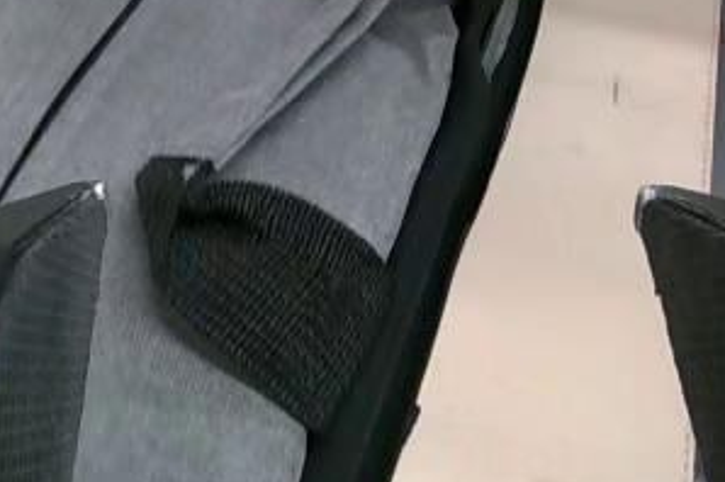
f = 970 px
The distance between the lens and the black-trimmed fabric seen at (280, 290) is 208 mm.
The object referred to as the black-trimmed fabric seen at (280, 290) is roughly 63 mm long.
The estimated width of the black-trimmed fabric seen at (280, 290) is 38 mm.
